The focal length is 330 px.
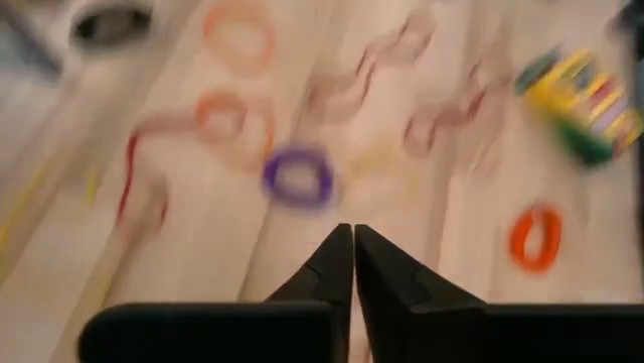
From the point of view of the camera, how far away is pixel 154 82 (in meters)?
0.249

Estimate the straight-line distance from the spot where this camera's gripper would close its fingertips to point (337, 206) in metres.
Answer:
0.141

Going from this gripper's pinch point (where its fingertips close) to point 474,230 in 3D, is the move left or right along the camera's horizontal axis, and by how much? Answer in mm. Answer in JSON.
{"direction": "right", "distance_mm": 114}

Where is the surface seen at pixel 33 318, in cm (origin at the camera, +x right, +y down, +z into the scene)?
(-17.4, 8.0, 19.2)

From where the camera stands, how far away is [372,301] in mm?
79

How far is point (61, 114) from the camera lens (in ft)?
0.752

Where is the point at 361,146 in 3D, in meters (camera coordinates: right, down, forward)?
(0.030, -0.032, 0.269)

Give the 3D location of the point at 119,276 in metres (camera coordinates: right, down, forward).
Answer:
(-0.132, 0.059, 0.208)

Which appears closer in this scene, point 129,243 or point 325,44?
point 129,243

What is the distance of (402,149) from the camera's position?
0.906 ft

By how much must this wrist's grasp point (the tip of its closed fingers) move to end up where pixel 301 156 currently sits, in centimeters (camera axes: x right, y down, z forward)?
(-2.7, -4.1, 14.7)

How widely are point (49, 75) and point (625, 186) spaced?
1.663 feet

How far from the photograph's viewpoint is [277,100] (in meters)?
0.266

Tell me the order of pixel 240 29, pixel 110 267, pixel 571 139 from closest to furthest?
pixel 110 267, pixel 240 29, pixel 571 139

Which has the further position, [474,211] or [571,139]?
[571,139]

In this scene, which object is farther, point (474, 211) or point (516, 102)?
point (516, 102)

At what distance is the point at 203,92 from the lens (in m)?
0.255

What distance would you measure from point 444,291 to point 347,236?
35 mm

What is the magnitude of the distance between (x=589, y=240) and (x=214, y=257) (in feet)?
1.049

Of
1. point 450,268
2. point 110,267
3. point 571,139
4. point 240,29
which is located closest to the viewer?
point 110,267

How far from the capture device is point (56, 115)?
228mm

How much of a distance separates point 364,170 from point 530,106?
18.9 centimetres

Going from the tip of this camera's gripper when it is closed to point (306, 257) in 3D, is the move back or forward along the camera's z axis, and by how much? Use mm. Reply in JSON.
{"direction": "forward", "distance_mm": 125}

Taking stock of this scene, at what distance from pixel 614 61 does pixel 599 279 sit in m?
0.254

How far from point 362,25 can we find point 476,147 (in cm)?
15.4

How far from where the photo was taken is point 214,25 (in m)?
0.274

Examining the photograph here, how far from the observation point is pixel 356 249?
0.288ft
